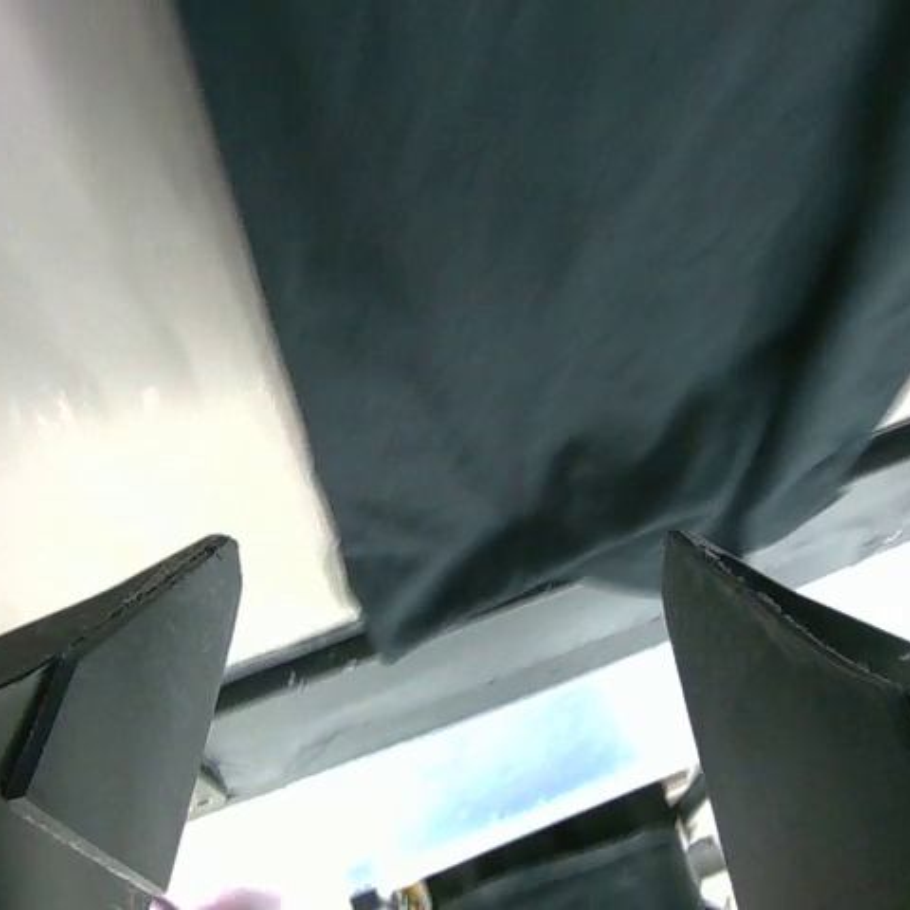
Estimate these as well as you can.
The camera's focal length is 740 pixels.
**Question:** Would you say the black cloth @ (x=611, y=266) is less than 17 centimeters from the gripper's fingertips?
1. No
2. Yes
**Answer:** 2. Yes

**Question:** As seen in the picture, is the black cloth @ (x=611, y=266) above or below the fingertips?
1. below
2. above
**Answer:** 2. above

